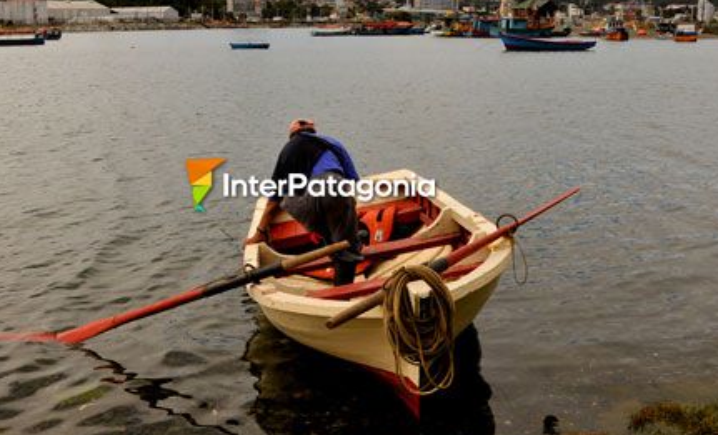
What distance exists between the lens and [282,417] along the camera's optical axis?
1043cm

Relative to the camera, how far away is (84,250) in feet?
59.1

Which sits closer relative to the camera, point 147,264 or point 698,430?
point 698,430

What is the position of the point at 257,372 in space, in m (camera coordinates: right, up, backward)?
(-1.60, -2.43, -11.84)

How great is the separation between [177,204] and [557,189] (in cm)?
1242

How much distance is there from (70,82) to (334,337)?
6972 centimetres

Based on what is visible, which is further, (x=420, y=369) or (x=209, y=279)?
(x=209, y=279)

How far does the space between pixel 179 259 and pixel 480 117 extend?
30868 millimetres

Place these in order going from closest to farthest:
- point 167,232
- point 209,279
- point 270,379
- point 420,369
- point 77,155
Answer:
point 420,369, point 270,379, point 209,279, point 167,232, point 77,155

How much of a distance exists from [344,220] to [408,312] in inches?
117

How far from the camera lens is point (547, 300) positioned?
1497 centimetres

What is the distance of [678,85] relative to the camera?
6859cm

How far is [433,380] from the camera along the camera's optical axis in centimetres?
970

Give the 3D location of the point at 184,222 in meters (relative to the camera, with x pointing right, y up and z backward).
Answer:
(-4.92, -0.14, -20.86)

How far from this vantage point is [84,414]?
10422mm

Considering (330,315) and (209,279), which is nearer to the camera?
(330,315)

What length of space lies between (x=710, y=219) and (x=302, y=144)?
13855 mm

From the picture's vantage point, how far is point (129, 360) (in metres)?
12.2

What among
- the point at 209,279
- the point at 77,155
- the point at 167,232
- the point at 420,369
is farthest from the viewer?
the point at 77,155

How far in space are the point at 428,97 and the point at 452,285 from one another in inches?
1920

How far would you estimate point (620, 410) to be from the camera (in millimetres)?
10607

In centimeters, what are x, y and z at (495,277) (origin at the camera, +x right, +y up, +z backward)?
(193, -85, -1088)

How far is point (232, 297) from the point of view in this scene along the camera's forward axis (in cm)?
1524
